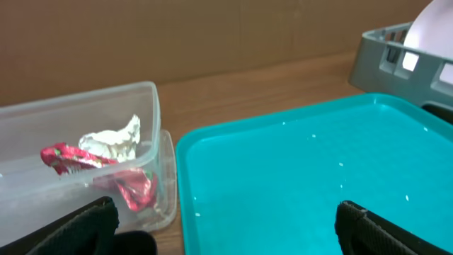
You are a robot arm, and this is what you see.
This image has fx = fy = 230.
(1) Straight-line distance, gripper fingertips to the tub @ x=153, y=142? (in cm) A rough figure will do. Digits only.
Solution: 16
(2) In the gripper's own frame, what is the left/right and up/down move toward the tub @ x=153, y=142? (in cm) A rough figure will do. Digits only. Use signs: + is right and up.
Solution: -7, -4
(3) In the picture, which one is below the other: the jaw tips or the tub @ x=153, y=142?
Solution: the jaw tips
